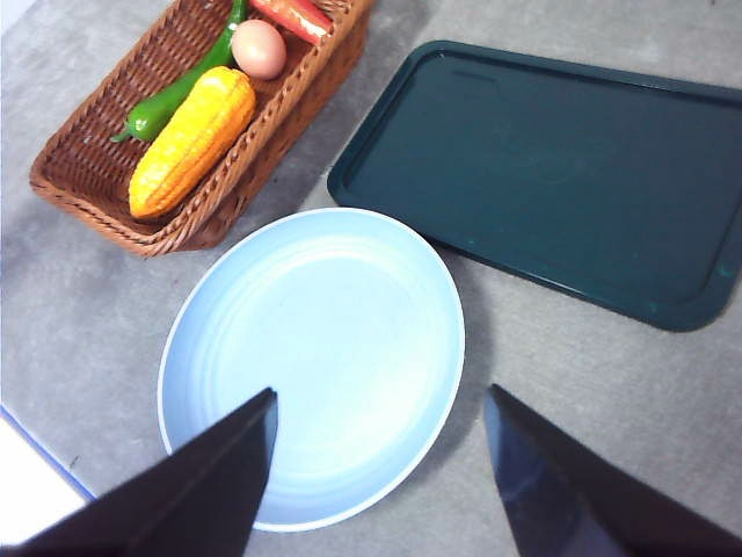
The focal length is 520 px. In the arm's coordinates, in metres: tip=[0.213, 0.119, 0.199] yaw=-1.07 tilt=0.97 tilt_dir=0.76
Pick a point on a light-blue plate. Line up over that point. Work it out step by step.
Light-blue plate: at (314, 335)
Where the gripper would land: (502, 509)
Gap right in the image: about -0.108 m
Gap up in the image: about 0.107 m
Image right, in the arm's axes = (cos(yaw), sin(yaw)) = (cos(-1.07), sin(-1.07)) = (0.480, -0.877)
Image up, in the arm's axes = (-sin(yaw), cos(yaw)) = (0.877, 0.480)
Move = gap right * image right + gap up * image up = -0.108 * (0.480, -0.877) + 0.107 * (0.877, 0.480) = (0.042, 0.146) m
Target = tip + move = (0.213, 0.119) + (0.042, 0.146) = (0.255, 0.265) m
Distance to move = sqrt(0.042^2 + 0.146^2) = 0.152 m
Lined up before moving (within 0.02 m)? 0.152 >= 0.02, so no
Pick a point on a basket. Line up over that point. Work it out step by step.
Basket: at (87, 163)
Where the gripper would land: (502, 509)
Gap right in the image: about -0.308 m
Gap up in the image: about 0.275 m
Image right, in the arm's axes = (cos(yaw), sin(yaw)) = (cos(-1.07), sin(-1.07)) = (0.480, -0.877)
Image up, in the arm's axes = (-sin(yaw), cos(yaw)) = (0.877, 0.480)
Move = gap right * image right + gap up * image up = -0.308 * (0.480, -0.877) + 0.275 * (0.877, 0.480) = (0.093, 0.402) m
Target = tip + move = (0.213, 0.119) + (0.093, 0.402) = (0.306, 0.521) m
Distance to move = sqrt(0.093^2 + 0.402^2) = 0.413 m
Lined up before moving (within 0.02 m)? 0.413 >= 0.02, so no
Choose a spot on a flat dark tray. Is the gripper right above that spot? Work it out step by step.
Flat dark tray: at (558, 174)
Where the gripper would land: (502, 509)
Gap right in the image: about 0.061 m
Gap up in the image: about 0.195 m
Image right, in the arm's axes = (cos(yaw), sin(yaw)) = (cos(-1.07), sin(-1.07)) = (0.480, -0.877)
Image up, in the arm's axes = (-sin(yaw), cos(yaw)) = (0.877, 0.480)
Move = gap right * image right + gap up * image up = 0.061 * (0.480, -0.877) + 0.195 * (0.877, 0.480) = (0.200, 0.040) m
Target = tip + move = (0.213, 0.119) + (0.200, 0.040) = (0.413, 0.159) m
Distance to move = sqrt(0.200^2 + 0.040^2) = 0.204 m
Lined up (within 0.02 m)? 0.204 >= 0.02, so no
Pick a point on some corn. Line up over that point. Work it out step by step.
Corn: at (191, 138)
Where the gripper would land: (502, 509)
Gap right in the image: about -0.191 m
Gap up in the image: about 0.256 m
Image right, in the arm's axes = (cos(yaw), sin(yaw)) = (cos(-1.07), sin(-1.07)) = (0.480, -0.877)
Image up, in the arm's axes = (-sin(yaw), cos(yaw)) = (0.877, 0.480)
Move = gap right * image right + gap up * image up = -0.191 * (0.480, -0.877) + 0.256 * (0.877, 0.480) = (0.133, 0.290) m
Target = tip + move = (0.213, 0.119) + (0.133, 0.290) = (0.346, 0.409) m
Distance to move = sqrt(0.133^2 + 0.290^2) = 0.319 m
Lined up before moving (within 0.02 m)? 0.319 >= 0.02, so no
